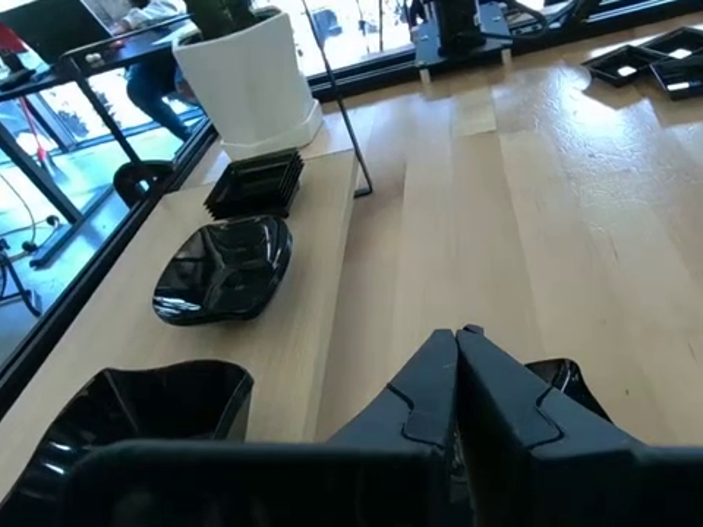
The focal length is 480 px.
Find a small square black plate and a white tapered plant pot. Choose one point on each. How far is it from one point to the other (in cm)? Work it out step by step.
Small square black plate: at (617, 68), depth ≈ 50.5 cm
White tapered plant pot: at (246, 79), depth ≈ 50.5 cm
Offset in the image plane ≈ 39.7 cm
Depth offset = 50.5 - 50.5 = 0.0 cm
Distance = √(offset in the image plane² + depth offset²) = √(39.7² + 0.0²) = 39.7 cm
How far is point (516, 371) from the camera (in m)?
0.080
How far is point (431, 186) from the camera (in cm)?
43.9
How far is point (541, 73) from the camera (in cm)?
56.2
